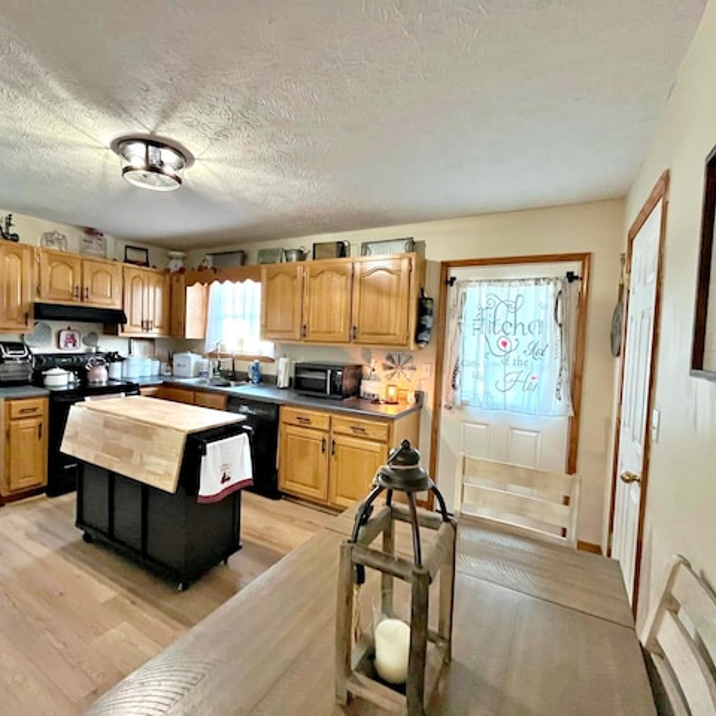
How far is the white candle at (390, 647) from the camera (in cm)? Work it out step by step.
Opposite edges: (392, 618), (391, 684)
Physical size ~ 13.1 cm
Size in pixels = sqrt((392 - 391)**2 + (684 - 618)**2) = 66 px
Focal length ~ 410 px
Distance = focal length * physical size / size in pixels = 410 * 13.1 / 66 = 81.4 cm
